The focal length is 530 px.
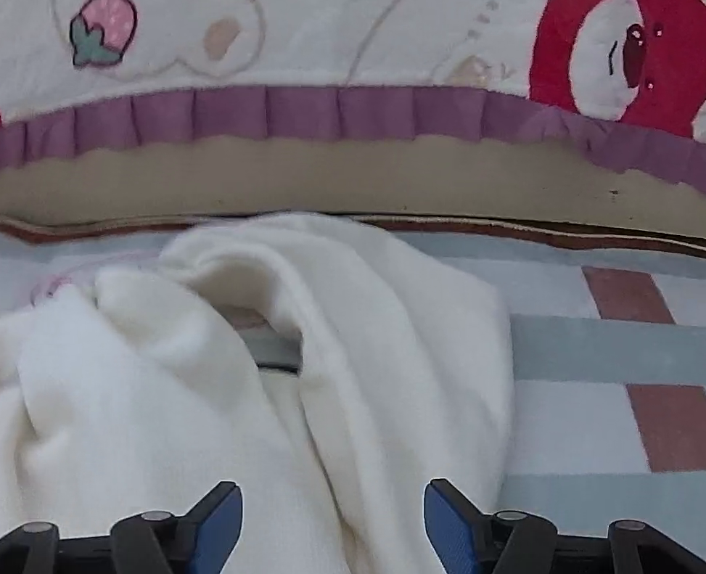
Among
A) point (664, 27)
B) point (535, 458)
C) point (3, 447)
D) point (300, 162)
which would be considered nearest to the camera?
point (3, 447)

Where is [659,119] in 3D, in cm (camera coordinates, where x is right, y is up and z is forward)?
(25.0, 14.6, 37.8)

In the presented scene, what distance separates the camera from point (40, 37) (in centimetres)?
37.2

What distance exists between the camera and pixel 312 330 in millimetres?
266

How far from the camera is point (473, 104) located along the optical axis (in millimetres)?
399

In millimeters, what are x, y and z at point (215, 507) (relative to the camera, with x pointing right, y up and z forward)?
(-29, -46, 105)

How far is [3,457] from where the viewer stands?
202mm

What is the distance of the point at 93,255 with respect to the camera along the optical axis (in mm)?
453

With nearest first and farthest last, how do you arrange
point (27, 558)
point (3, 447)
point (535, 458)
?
point (27, 558)
point (3, 447)
point (535, 458)

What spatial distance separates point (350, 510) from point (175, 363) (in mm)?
102

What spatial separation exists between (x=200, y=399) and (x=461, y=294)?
0.652ft

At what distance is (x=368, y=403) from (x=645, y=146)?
32.8 centimetres

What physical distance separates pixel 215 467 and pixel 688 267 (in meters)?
0.435

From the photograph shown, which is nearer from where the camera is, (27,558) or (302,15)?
(27,558)

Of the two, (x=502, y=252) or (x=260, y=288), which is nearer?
(x=260, y=288)

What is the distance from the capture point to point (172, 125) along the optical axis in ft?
1.395

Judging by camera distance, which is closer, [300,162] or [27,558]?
[27,558]

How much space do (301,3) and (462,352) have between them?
27.6 cm

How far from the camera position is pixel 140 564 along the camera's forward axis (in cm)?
7.0

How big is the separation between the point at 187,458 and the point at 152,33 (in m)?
0.335

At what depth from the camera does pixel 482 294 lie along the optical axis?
0.365m

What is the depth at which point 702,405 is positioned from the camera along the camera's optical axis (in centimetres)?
30.4

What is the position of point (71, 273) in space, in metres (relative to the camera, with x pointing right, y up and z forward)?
(-0.248, 0.018, 0.434)
